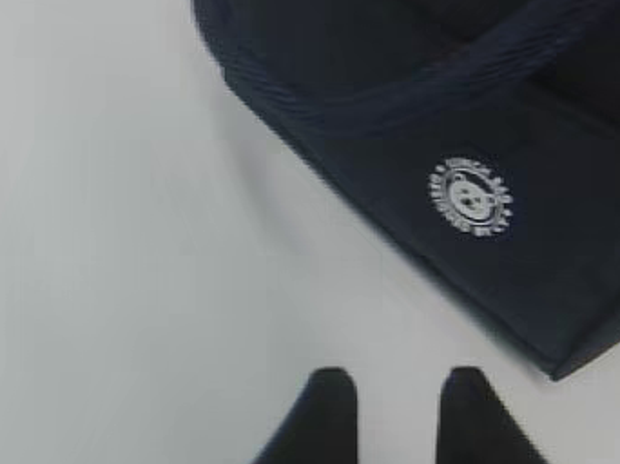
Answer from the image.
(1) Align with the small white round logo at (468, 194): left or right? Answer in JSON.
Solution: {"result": "right"}
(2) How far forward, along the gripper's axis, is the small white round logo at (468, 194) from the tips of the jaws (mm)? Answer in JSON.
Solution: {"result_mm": 189}
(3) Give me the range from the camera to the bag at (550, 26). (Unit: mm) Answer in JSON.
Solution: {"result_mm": 245}
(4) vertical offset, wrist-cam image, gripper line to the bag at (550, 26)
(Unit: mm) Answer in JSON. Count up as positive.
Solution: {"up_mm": 29}
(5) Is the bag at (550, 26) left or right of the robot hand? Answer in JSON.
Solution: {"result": "right"}
